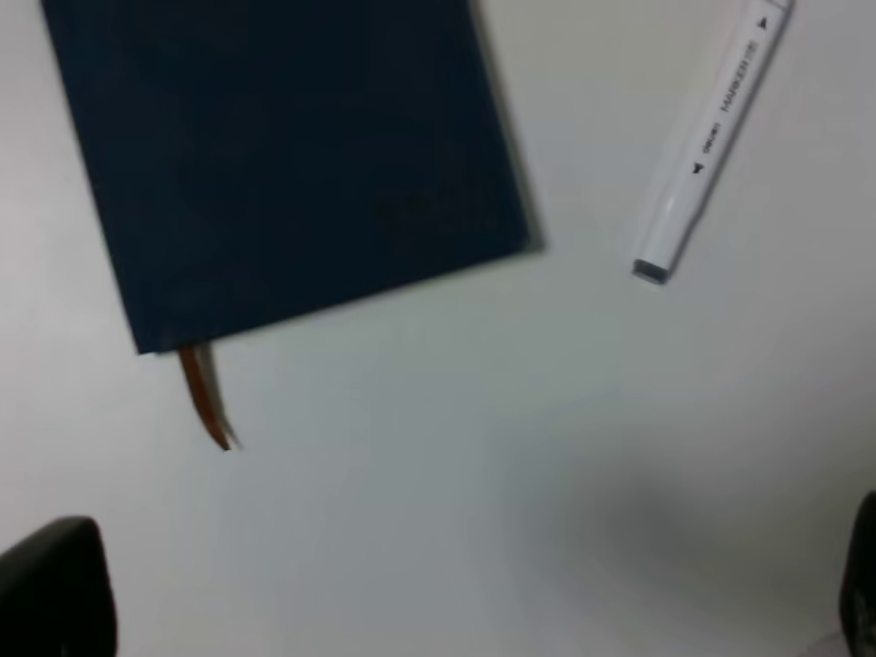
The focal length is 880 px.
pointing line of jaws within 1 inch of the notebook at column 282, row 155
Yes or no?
No.
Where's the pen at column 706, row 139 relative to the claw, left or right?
Right.
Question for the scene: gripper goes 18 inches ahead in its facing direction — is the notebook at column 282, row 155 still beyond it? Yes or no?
No.
